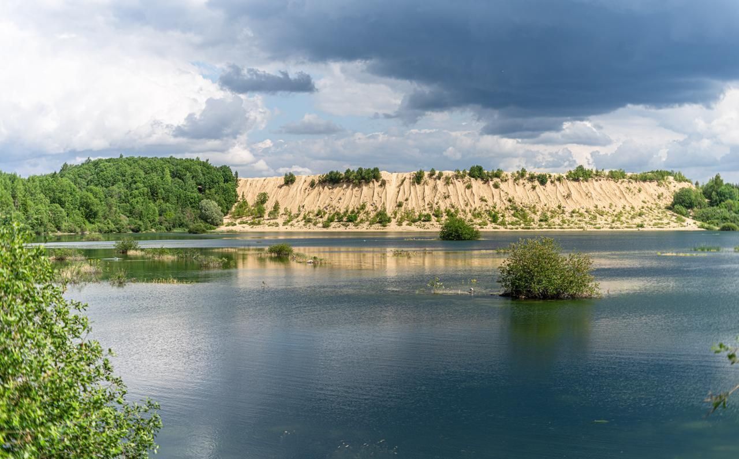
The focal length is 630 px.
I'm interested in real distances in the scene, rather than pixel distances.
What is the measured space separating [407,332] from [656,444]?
48.4 ft

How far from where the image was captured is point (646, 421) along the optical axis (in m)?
18.1

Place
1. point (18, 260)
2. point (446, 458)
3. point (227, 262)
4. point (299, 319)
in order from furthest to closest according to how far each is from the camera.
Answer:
1. point (227, 262)
2. point (299, 319)
3. point (446, 458)
4. point (18, 260)

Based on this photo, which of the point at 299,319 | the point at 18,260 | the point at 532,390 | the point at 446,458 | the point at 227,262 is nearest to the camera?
the point at 18,260

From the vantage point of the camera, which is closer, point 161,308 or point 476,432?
point 476,432

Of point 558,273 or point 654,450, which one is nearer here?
point 654,450

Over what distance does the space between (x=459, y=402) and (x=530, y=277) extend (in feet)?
69.0

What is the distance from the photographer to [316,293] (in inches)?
1762

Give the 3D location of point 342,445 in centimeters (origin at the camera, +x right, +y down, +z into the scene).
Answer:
(-73, 575, 1678)

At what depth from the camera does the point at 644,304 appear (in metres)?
37.5

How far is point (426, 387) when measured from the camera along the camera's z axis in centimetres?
2134

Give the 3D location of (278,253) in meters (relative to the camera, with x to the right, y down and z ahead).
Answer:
(-11.45, 3.02, 79.50)

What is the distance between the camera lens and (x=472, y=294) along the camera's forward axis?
42594mm

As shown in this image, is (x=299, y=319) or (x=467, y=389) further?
(x=299, y=319)

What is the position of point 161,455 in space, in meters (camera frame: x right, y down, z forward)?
(-5.45, 5.92, 16.53)

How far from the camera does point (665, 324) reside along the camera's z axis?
31.6m

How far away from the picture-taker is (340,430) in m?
17.8

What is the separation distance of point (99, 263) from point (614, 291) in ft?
165

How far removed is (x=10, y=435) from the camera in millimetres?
10641

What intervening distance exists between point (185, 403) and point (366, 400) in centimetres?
583

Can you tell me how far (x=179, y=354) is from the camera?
88.3ft

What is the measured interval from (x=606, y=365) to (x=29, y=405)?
19888mm

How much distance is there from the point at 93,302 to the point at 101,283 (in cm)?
1077
